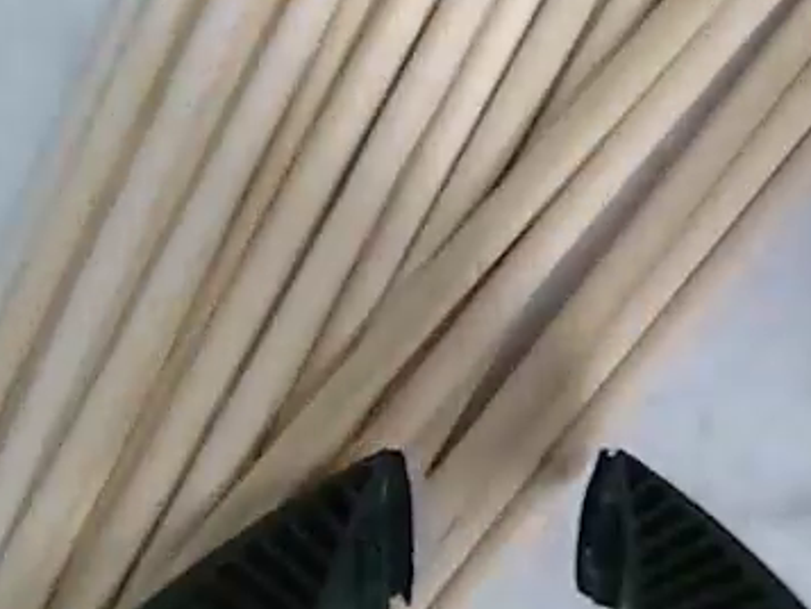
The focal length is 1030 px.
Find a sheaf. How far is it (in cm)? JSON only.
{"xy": [416, 198], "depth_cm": 14.9}
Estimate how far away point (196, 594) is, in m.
0.105
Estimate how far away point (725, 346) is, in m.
0.150
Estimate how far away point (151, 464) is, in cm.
15.4
